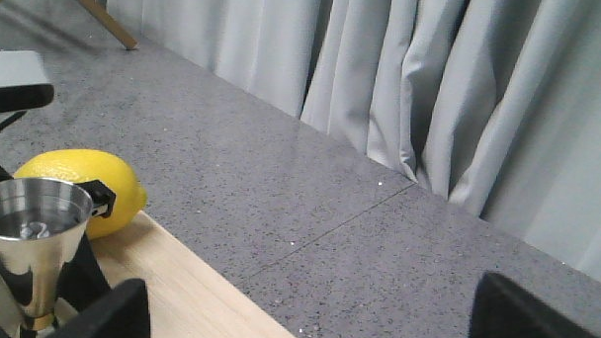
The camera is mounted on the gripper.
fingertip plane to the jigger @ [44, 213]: 10.0 cm.
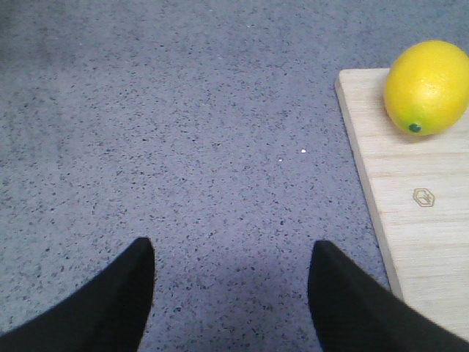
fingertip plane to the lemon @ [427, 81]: 17.8 cm.
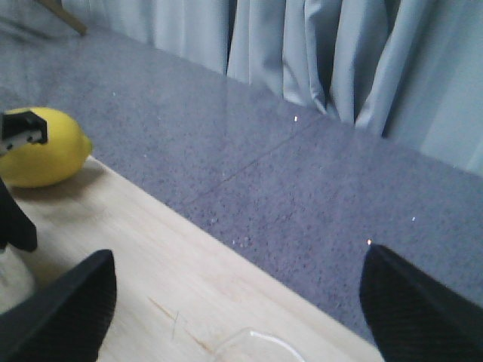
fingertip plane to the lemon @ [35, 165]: 18.2 cm.
